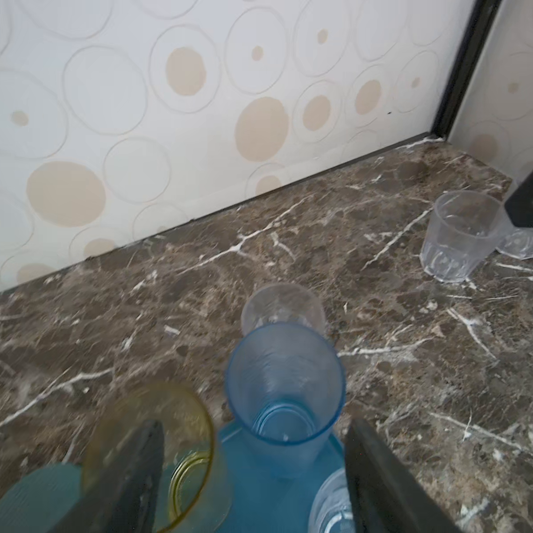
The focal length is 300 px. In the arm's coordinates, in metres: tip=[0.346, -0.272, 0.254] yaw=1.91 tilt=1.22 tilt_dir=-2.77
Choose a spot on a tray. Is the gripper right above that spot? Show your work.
Tray: pixel (272, 502)
Spot straight below the gripper: (274, 523)
Offset right in the image ≈ -0.001 m
Offset up in the image ≈ 0.013 m
Image right, in the arm's axes = (cos(yaw), sin(yaw)) = (cos(1.91), sin(1.91)) = (-0.333, 0.943)
Image up, in the arm's axes = (-sin(yaw), cos(yaw)) = (-0.943, -0.333)
Move = offset right × image right + offset up × image up = -0.001 × (-0.333, 0.943) + 0.013 × (-0.943, -0.333) = (-0.012, -0.005) m
Goal = tip + move = (0.346, -0.272) + (-0.012, -0.005) = (0.334, -0.277) m
Distance to move = √((-0.012)² + (-0.005)²) = 0.013 m
Lined up (within 0.02 m)? 0.013 < 0.02, so yes
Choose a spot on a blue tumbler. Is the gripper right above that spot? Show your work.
Blue tumbler: pixel (266, 358)
Spot straight below the gripper: (274, 523)
Offset right in the image ≈ 0.003 m
Offset up in the image ≈ 0.090 m
Image right, in the arm's axes = (cos(yaw), sin(yaw)) = (cos(1.91), sin(1.91)) = (-0.333, 0.943)
Image up, in the arm's axes = (-sin(yaw), cos(yaw)) = (-0.943, -0.333)
Move = offset right × image right + offset up × image up = 0.003 × (-0.333, 0.943) + 0.090 × (-0.943, -0.333) = (-0.086, -0.027) m
Goal = tip + move = (0.346, -0.272) + (-0.086, -0.027) = (0.260, -0.299) m
Distance to move = √((-0.086)² + (-0.027)²) = 0.090 m
Lined up (within 0.02 m)? 0.090 ≥ 0.02, so no
